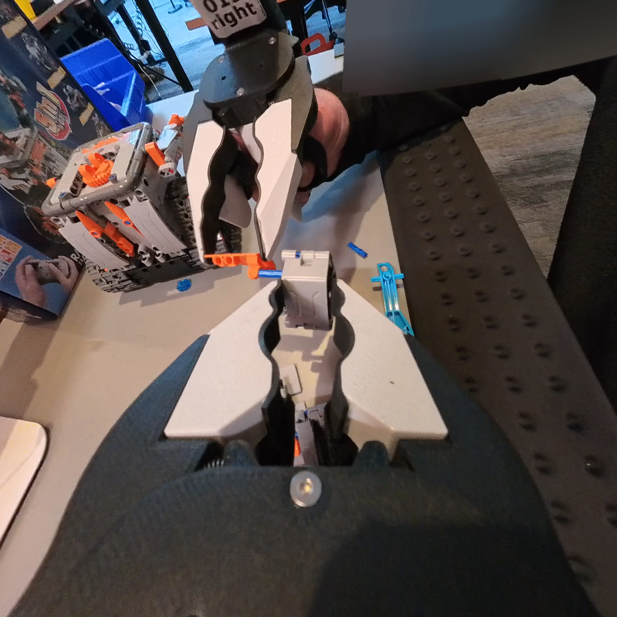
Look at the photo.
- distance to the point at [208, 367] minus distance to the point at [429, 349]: -11 cm
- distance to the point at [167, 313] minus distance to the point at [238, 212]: 8 cm
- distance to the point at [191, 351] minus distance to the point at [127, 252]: -17 cm
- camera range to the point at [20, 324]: 33 cm
